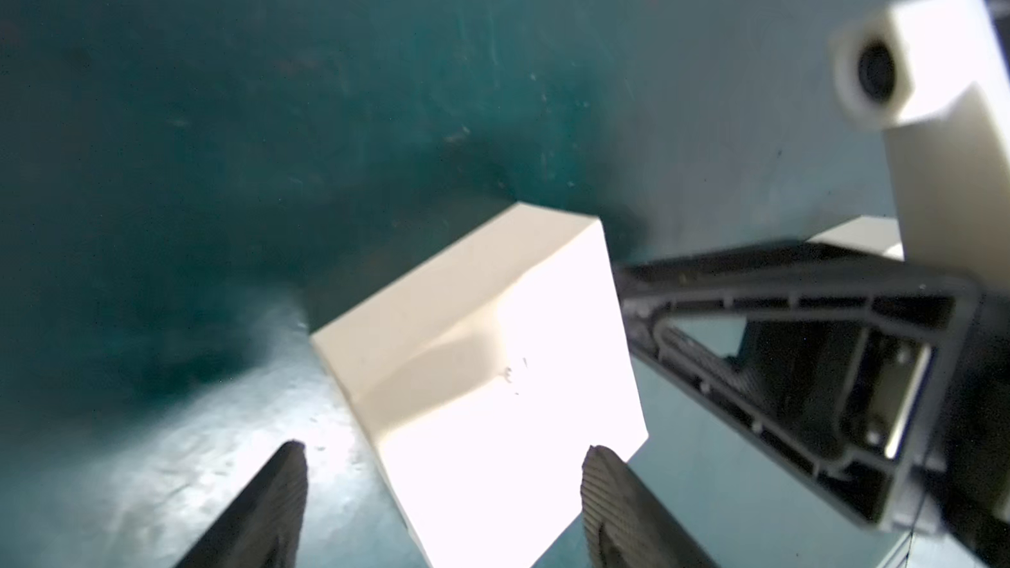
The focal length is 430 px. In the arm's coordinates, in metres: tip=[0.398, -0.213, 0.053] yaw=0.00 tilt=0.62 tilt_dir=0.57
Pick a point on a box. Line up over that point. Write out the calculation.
Box: pixel (489, 363)
Going straight down, the gripper lands at: (438, 463)
Gap right in the picture: about 0.015 m
Gap up in the picture: about 0.018 m
Picture right, in the arm's axes = (cos(yaw), sin(yaw)) = (cos(0.00), sin(0.00)) = (1.000, 0.000)
Picture up, in the arm's axes = (-sin(yaw), cos(yaw)) = (0.000, 1.000)
Move = gap right * picture right + gap up * picture up = 0.015 * (1.000, 0.000) + 0.018 * (0.000, 1.000) = (0.015, 0.018) m
Target = tip + move = (0.398, -0.213) + (0.015, 0.018) = (0.413, -0.195) m
Length of the move = sqrt(0.015^2 + 0.018^2) = 0.023 m
Lined up before moving (within 0.02 m)? 0.023 >= 0.02, so no
